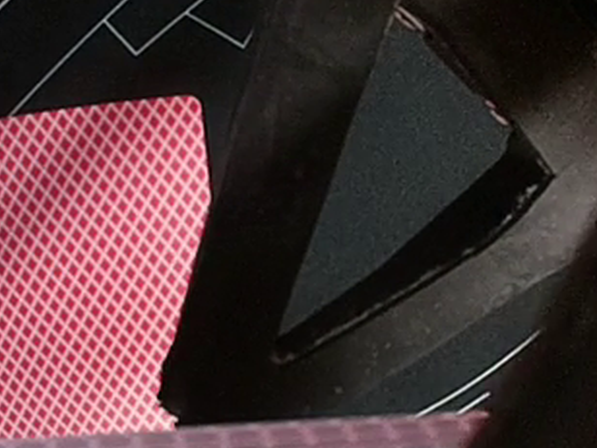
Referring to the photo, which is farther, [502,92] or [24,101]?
[24,101]

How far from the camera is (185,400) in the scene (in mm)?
79

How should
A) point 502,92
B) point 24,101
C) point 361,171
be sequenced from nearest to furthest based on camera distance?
point 502,92
point 24,101
point 361,171

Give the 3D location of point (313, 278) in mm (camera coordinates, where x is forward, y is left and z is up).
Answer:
(169, -4, -14)

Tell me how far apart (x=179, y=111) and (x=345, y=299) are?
84 millimetres

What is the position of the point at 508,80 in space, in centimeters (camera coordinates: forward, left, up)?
(7.8, -2.6, 1.8)

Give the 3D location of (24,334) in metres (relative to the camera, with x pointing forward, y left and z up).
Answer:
(0.149, 0.067, -0.026)

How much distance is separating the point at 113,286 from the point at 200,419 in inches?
3.20

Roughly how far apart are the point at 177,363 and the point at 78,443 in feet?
0.086

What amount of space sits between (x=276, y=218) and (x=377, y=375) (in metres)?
0.027

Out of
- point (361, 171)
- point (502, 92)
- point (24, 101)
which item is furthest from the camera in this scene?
point (361, 171)

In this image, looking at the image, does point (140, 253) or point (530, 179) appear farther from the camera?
point (140, 253)

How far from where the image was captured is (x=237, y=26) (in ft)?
0.516

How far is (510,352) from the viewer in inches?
7.47

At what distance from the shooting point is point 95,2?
147mm

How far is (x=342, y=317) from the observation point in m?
0.085

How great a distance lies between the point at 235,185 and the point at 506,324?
140mm

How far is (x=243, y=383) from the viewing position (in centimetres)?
8.1

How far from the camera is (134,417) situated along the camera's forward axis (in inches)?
6.26

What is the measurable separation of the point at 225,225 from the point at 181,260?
0.290 feet

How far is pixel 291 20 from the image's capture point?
0.067 meters

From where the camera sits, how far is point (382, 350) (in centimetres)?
8.5

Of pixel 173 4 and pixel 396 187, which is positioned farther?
pixel 396 187
